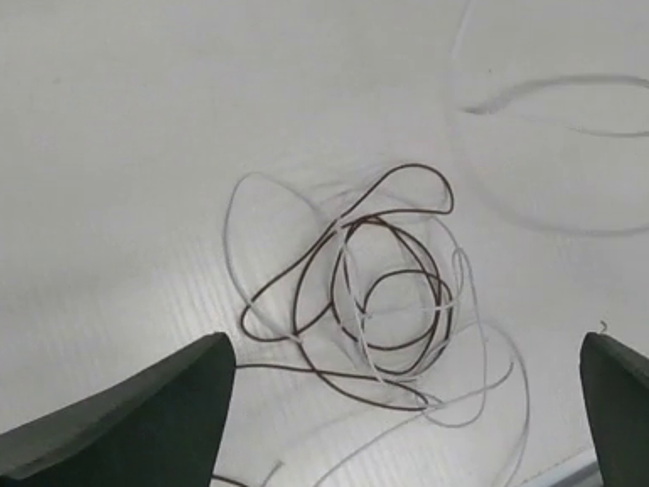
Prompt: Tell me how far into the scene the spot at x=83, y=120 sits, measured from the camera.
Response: Approximately 360 millimetres.

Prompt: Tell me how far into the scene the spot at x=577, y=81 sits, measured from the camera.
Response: Approximately 449 millimetres.

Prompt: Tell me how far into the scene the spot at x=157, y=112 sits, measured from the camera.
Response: Approximately 370 millimetres.

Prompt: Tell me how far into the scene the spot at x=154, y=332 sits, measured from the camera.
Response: Approximately 355 millimetres.

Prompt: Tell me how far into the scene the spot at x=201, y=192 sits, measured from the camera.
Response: Approximately 371 millimetres.

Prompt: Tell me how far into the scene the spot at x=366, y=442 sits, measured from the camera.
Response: Approximately 377 millimetres.

